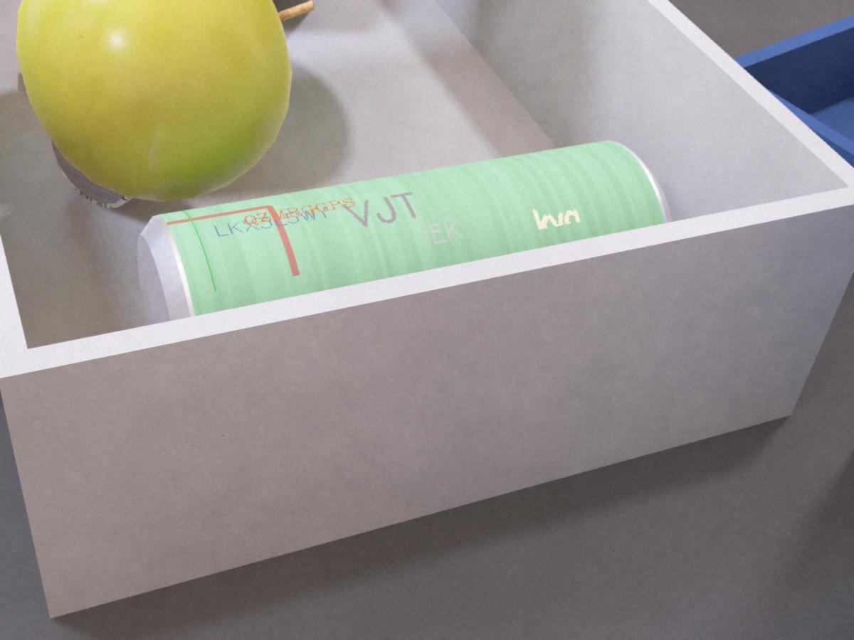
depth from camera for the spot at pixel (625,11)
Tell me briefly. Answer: 0.352 meters from the camera.
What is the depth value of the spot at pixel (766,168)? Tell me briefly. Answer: About 0.305 meters from the camera.
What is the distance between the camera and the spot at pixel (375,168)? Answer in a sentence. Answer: The depth is 0.390 meters.
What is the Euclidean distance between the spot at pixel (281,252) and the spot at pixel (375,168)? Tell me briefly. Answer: Approximately 0.123 meters.
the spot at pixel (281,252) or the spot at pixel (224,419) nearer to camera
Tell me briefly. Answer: The spot at pixel (224,419), by the look of it.
